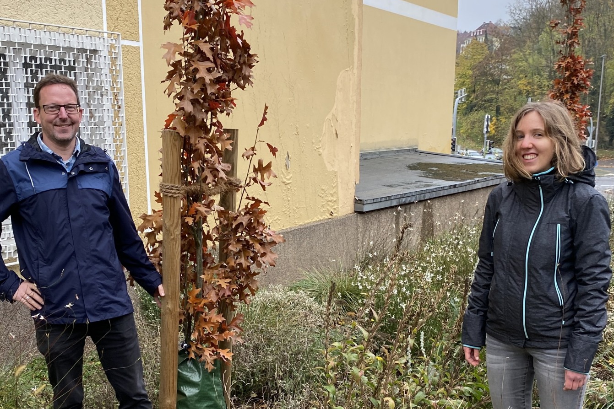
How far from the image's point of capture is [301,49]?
233 inches

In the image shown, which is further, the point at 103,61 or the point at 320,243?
the point at 320,243

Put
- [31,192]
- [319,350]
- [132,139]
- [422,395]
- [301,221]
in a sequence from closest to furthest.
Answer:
[31,192] → [422,395] → [319,350] → [132,139] → [301,221]

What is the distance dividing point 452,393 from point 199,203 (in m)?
1.74

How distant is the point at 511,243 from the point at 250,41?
146 inches

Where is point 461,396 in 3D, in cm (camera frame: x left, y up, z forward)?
(-98, -122, 335)

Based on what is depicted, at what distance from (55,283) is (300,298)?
92.7 inches

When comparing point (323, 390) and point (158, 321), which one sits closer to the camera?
point (323, 390)

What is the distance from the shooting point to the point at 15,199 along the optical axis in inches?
91.6

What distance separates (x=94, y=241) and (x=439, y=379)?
6.87 feet

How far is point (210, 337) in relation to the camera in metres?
2.53

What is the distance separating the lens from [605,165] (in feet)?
135

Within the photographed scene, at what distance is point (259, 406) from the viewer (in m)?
3.37

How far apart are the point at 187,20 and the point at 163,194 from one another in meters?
0.76

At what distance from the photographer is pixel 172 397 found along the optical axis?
2476 mm

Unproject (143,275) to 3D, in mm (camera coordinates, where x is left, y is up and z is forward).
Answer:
(826, -359, 2643)

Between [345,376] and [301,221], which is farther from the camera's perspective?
[301,221]

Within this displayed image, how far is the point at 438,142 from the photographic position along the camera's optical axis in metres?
14.6

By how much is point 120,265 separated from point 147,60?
241 cm

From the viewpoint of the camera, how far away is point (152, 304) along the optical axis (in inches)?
167

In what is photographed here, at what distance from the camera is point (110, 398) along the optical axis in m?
2.97

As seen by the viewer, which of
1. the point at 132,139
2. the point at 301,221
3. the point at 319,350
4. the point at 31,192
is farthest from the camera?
the point at 301,221

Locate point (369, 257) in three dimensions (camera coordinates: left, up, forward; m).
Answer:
(-0.74, -0.63, 6.27)
